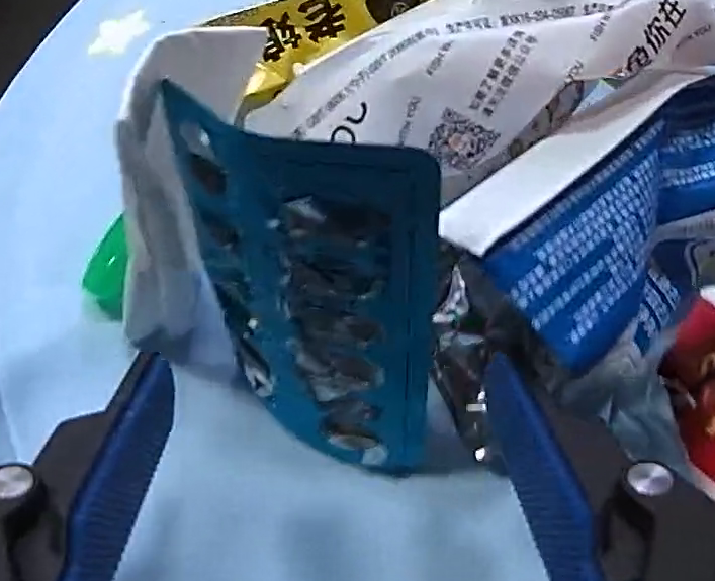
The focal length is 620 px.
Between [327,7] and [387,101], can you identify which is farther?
[327,7]

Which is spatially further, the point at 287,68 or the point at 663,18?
the point at 287,68

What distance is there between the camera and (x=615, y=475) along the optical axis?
0.269ft

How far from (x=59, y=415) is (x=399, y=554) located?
4.83 inches

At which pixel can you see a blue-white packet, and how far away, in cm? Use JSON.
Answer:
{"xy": [615, 234], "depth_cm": 11.3}

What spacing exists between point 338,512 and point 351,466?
0.53 inches

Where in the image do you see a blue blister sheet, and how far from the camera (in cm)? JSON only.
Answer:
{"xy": [320, 294], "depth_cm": 12.2}

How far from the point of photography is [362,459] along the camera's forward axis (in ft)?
0.53

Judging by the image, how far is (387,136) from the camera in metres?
0.12

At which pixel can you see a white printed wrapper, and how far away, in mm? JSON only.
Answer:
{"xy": [492, 54], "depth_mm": 116}

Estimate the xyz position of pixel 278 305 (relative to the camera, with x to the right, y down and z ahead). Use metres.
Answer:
(-0.016, 0.003, 0.130)

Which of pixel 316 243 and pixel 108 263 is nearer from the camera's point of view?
pixel 316 243

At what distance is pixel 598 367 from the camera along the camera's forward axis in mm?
111

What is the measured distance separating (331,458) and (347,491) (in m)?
0.01

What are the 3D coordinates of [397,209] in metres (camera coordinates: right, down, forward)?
(0.007, -0.013, 0.103)

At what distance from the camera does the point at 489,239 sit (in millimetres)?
107

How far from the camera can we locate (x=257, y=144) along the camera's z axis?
0.338 ft

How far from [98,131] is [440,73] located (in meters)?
0.20

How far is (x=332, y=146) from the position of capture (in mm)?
98

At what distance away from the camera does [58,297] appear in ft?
0.72
